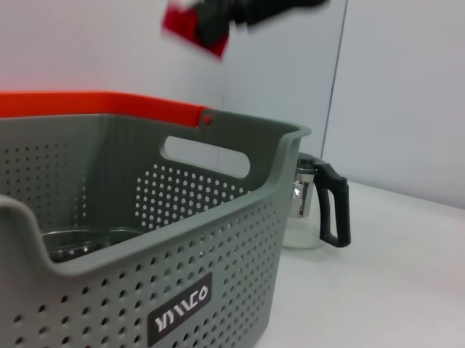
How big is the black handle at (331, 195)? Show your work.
True span ~ 10.7 cm
Edge pixels: (328, 164), (338, 247)
Span in the image = sqrt((338 - 328)**2 + (247 - 164)**2) = 84 px
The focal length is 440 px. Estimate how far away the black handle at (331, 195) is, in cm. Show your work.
Depth = focal length * true span / span in the image = 440 * 10.7 / 84 = 56.0 cm
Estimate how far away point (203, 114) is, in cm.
44.4
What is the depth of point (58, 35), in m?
0.440
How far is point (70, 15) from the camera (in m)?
0.446
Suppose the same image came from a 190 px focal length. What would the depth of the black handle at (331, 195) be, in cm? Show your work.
Depth = focal length * true span / span in the image = 190 * 10.7 / 84 = 24.2 cm
